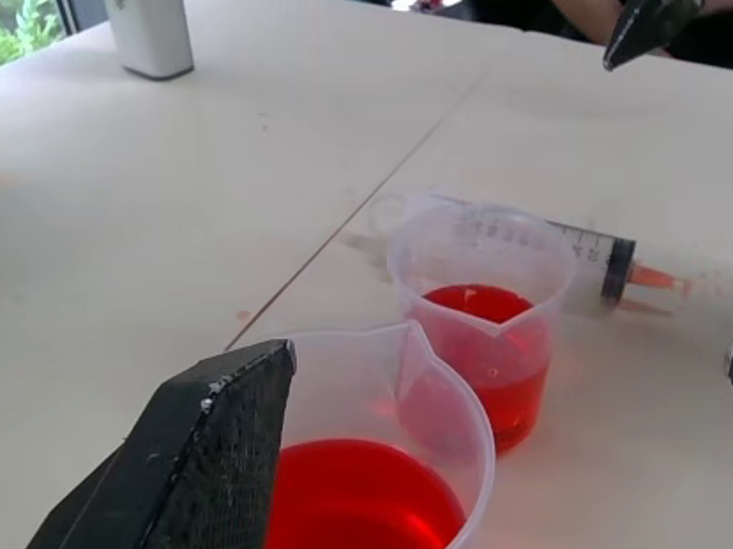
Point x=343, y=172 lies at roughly 20.2 in from the camera.
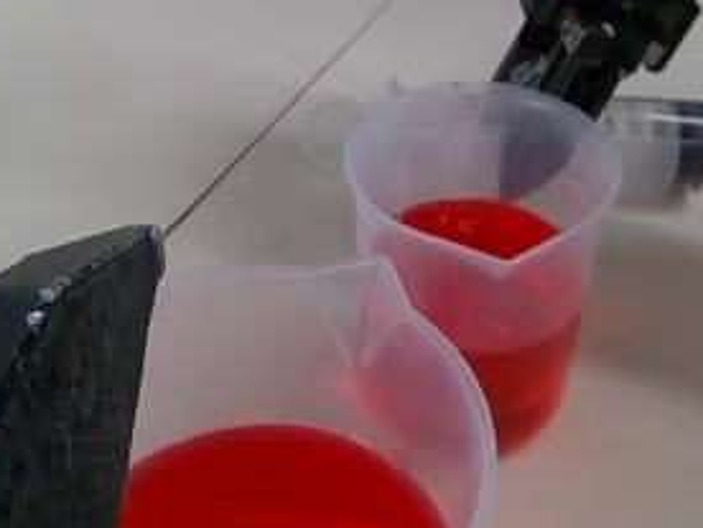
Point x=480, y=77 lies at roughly 18.4 in from the camera.
